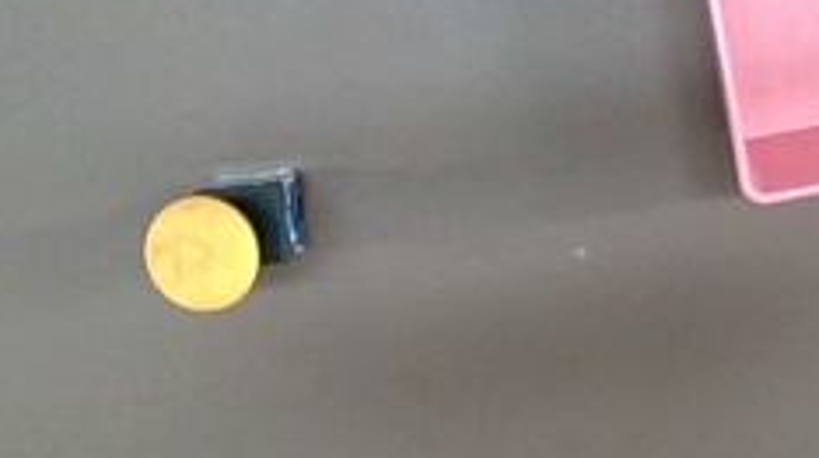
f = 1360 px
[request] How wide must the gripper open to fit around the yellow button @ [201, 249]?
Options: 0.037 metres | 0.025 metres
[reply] 0.037 metres
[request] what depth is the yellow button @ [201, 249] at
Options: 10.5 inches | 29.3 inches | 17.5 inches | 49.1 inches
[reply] 17.5 inches
